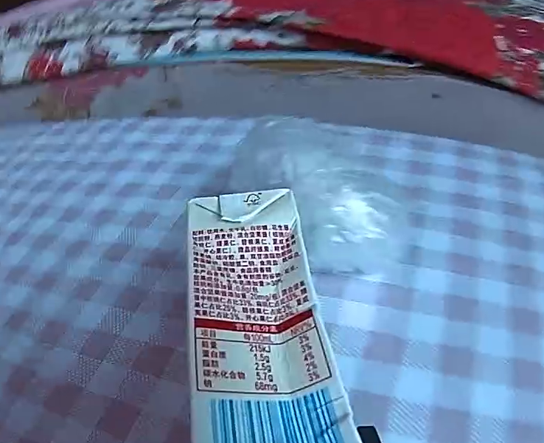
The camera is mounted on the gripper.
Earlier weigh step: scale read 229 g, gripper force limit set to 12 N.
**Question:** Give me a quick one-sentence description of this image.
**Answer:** A drink carton with Chinese nutrition text and a blue barcode sits on a checkered cloth, with crumpled clear plastic behind it and red and floral fabric at the top.

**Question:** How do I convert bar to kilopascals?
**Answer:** Multiply the value in bar by 100 to get kilopascals.

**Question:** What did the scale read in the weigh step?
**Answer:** 229 g

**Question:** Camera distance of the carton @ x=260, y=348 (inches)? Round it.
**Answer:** It's about 4 inches away.

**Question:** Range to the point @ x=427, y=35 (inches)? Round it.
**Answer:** Its depth is about 14 inches.

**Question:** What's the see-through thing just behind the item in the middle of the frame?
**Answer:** It's a crumpled piece of clear plastic, probably a bag.

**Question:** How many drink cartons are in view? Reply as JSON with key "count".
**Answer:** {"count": 1}

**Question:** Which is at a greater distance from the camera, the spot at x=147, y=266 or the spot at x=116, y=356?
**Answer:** The spot at x=147, y=266 is more distant.

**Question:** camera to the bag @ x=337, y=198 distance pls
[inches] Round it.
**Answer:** 7 inches.

